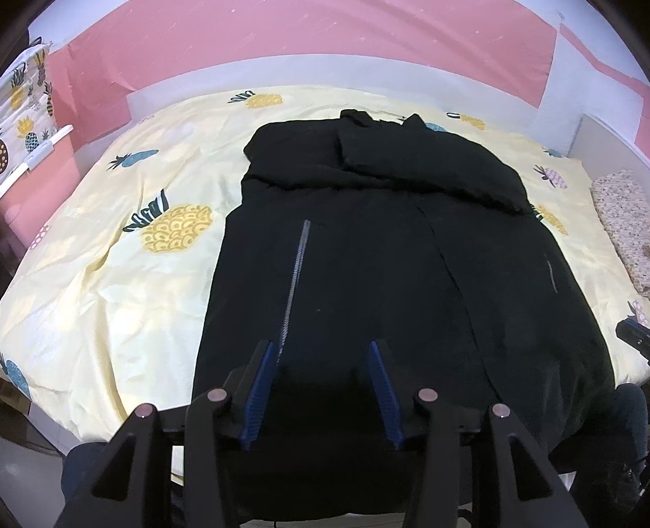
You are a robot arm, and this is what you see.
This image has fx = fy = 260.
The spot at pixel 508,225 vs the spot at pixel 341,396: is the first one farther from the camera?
yes
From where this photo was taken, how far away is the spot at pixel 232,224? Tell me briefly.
It's 10.1 inches away.
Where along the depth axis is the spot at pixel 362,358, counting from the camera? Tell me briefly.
Somewhere near 7.3 inches.
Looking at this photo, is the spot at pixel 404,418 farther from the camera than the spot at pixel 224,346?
no
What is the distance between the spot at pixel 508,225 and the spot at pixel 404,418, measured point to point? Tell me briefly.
They're about 14.7 inches apart.
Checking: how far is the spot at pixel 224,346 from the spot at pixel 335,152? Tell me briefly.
Straight line: 12.4 inches.
